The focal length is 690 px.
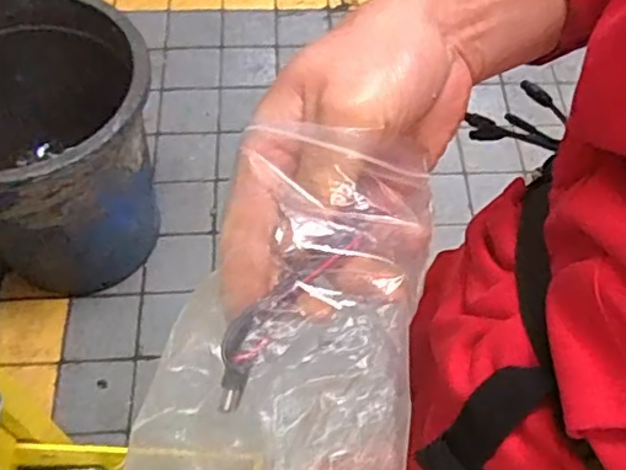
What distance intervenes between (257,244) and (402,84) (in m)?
0.089

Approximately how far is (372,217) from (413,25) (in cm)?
8.3

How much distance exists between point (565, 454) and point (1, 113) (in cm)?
149.3

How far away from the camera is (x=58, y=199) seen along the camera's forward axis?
4.210ft

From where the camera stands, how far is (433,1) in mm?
303

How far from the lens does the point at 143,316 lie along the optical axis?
1607mm

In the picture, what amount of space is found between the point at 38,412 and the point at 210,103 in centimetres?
92.9

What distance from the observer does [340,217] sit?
28.3 centimetres

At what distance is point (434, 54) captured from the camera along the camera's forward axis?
0.292 metres

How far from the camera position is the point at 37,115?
1.593 meters

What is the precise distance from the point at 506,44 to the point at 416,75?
0.076 metres

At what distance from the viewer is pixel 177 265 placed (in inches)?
64.73

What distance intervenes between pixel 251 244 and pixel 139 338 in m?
1.367

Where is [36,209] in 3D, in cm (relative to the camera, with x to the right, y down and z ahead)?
(-49.1, -4.3, 128.0)

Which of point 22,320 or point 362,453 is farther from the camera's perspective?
point 22,320

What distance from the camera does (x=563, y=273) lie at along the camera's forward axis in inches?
13.86

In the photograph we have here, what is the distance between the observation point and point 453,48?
31.3 centimetres

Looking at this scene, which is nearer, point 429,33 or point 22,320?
point 429,33

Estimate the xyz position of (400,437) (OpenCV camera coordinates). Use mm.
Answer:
(37, 84, 282)

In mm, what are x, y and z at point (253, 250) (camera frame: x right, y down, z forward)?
(-24, 7, 294)
